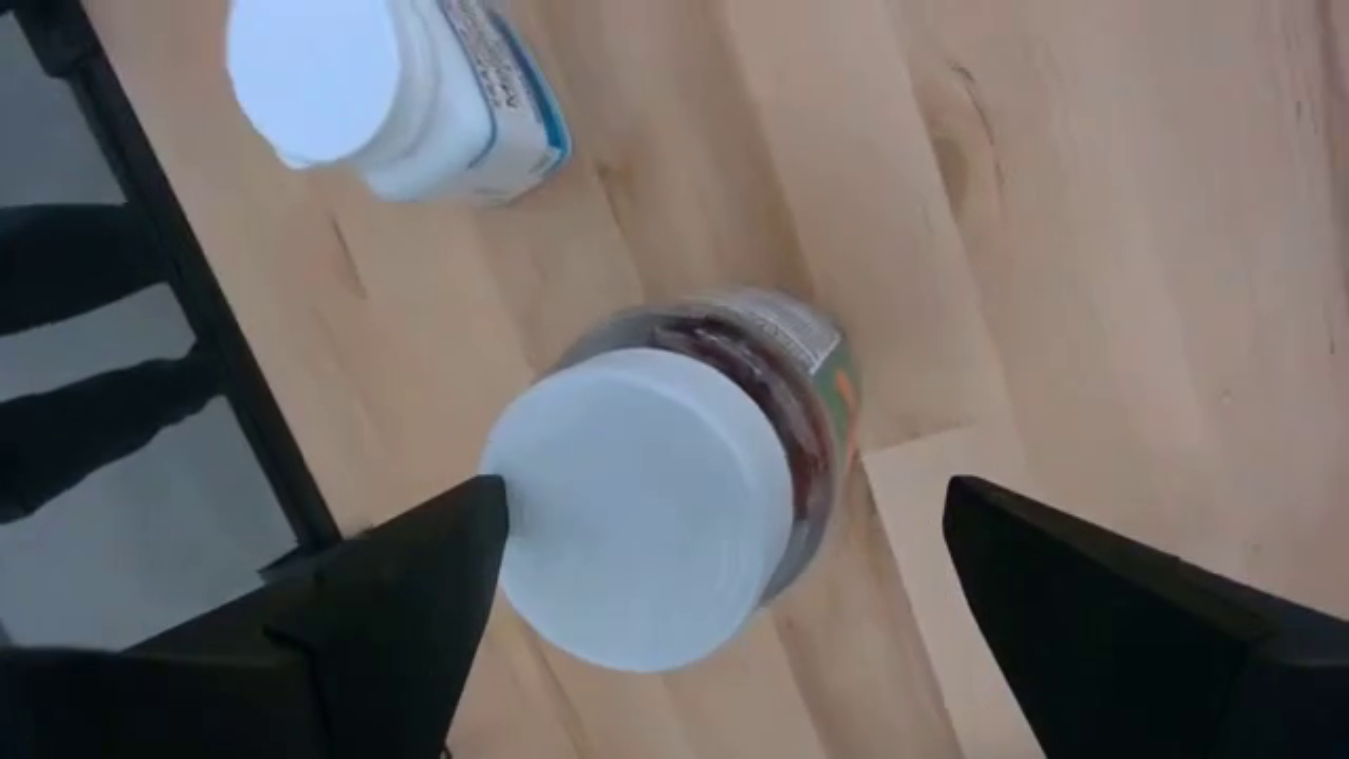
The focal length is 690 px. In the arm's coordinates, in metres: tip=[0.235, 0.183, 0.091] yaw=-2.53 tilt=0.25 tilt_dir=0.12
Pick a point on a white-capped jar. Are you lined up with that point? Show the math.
White-capped jar: pixel (665, 496)
Where the gripper would land: (737, 501)
Error right in the picture ≈ -0.010 m
Error up in the picture ≈ 0.005 m
Picture right, in the arm's axes = (cos(yaw), sin(yaw)) = (cos(-2.53), sin(-2.53)) = (-0.819, -0.574)
Picture up, in the arm's axes = (-sin(yaw), cos(yaw)) = (0.574, -0.819)
Move = error right · picture right + error up · picture up = -0.010 · (-0.819, -0.574) + 0.005 · (0.574, -0.819) = (0.011, 0.002) m
Goal = tip + move = (0.235, 0.183) + (0.011, 0.002) = (0.246, 0.185) m
Length of the move = √(0.011² + 0.002²) = 0.011 m
Lined up (within 0.02 m)? 0.011 < 0.02, so yes
